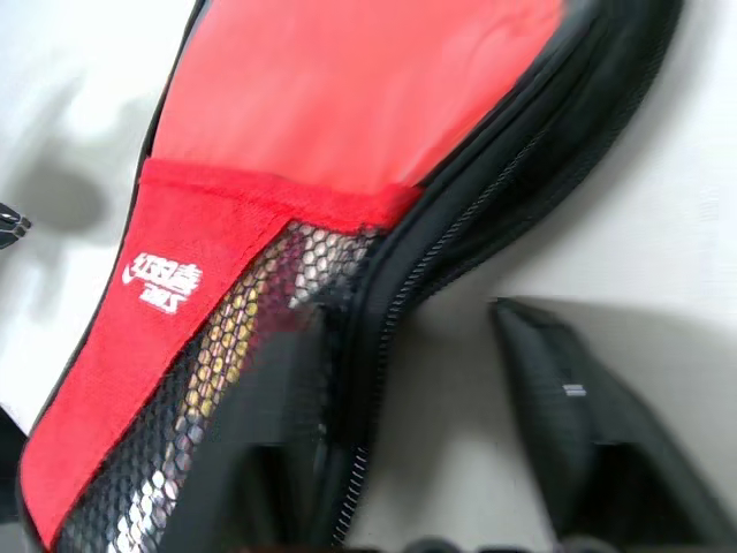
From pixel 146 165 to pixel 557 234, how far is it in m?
0.132

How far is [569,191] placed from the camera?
0.340 feet

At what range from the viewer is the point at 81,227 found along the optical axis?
0.753 feet

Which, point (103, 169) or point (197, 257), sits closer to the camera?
point (197, 257)

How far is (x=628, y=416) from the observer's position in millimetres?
65

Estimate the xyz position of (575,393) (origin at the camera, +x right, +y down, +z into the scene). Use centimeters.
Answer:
(3.2, 1.8, 6.9)

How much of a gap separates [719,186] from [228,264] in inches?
4.38

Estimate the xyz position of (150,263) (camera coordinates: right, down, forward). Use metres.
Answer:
(-0.064, -0.004, 0.136)

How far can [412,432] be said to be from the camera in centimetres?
10.6

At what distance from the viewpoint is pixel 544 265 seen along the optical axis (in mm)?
103

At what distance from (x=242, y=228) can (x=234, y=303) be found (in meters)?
0.020

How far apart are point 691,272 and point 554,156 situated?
36mm

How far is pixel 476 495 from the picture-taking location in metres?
0.096

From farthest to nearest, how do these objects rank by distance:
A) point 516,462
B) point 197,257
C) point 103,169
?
point 103,169 → point 197,257 → point 516,462

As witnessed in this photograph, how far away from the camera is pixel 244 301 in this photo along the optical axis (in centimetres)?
11.1

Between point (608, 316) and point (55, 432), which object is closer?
point (608, 316)

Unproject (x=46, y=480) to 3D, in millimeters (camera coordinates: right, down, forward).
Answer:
(-90, 58, 128)

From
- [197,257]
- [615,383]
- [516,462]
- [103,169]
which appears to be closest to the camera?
[615,383]

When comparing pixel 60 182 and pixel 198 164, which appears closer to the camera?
pixel 198 164

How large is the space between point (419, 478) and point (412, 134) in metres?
0.077

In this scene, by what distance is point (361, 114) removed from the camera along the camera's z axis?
0.365 ft

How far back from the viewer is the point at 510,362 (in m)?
0.085

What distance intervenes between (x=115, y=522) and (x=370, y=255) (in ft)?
0.300
